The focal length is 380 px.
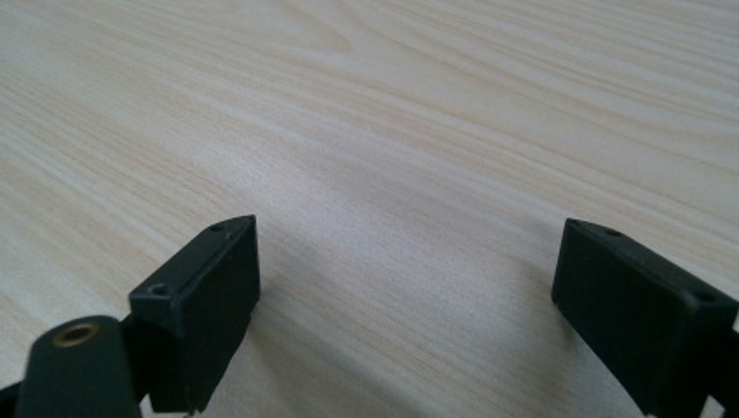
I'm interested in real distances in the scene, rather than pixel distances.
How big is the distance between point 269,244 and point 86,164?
0.071m

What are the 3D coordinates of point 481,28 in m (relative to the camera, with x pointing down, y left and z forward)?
(-0.075, -0.047, 0.157)

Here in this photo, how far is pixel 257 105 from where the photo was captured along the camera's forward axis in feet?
0.453

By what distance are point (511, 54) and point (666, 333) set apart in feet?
0.397

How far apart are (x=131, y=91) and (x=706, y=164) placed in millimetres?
204

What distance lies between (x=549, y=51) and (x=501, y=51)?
0.020 m

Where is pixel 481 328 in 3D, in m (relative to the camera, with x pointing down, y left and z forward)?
(0.032, -0.030, 0.102)

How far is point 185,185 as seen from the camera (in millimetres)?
122

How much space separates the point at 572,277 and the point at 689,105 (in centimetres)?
10.4

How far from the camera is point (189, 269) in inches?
2.54

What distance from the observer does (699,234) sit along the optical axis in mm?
113

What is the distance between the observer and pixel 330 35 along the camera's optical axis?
0.155m

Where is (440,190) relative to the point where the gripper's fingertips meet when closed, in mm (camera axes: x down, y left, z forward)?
(-12, -14, 9)

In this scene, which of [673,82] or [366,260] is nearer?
[366,260]

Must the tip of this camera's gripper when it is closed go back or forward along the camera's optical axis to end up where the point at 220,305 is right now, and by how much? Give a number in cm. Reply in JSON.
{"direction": "back", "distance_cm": 4.3}

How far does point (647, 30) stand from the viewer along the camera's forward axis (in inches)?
6.13

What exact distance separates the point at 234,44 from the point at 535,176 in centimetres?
12.6

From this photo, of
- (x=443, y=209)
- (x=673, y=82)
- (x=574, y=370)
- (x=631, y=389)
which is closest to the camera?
(x=631, y=389)

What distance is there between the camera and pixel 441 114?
0.446ft

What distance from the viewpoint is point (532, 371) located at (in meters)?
0.097

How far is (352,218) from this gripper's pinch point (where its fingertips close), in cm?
1.5

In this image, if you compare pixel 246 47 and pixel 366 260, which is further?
pixel 246 47

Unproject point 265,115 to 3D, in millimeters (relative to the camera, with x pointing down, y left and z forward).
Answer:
(-33, 37, 136)

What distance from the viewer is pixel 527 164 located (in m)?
0.126

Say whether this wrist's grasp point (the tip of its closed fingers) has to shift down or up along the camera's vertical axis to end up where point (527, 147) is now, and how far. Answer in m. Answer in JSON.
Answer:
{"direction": "up", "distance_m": 0.028}

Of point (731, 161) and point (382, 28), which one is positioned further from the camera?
point (382, 28)

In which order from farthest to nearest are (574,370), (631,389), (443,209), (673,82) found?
(673,82)
(443,209)
(574,370)
(631,389)
